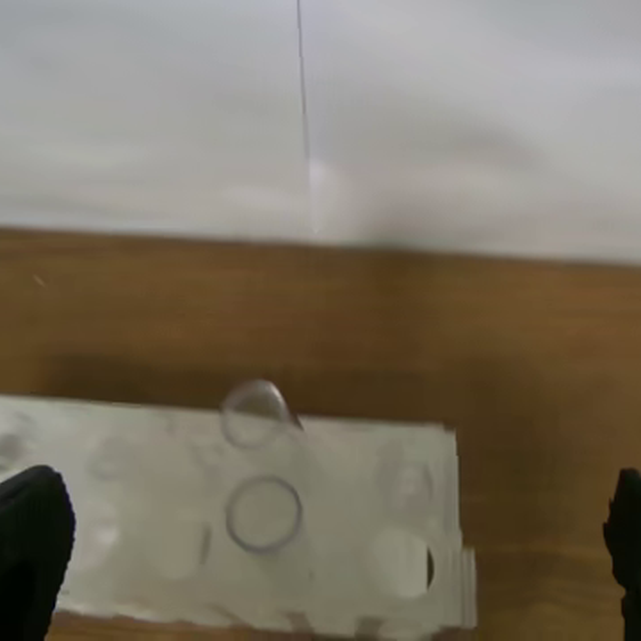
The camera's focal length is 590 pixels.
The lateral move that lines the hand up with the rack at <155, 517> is 2.1 in left.
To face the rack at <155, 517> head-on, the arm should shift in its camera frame down.
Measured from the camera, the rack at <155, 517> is 6.5 in away.
